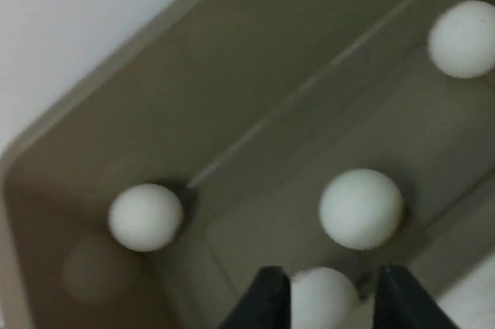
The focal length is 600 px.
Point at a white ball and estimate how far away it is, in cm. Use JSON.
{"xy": [471, 30], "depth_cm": 27.6}
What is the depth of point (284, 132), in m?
0.318
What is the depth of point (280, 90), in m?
0.331
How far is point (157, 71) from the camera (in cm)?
30.8
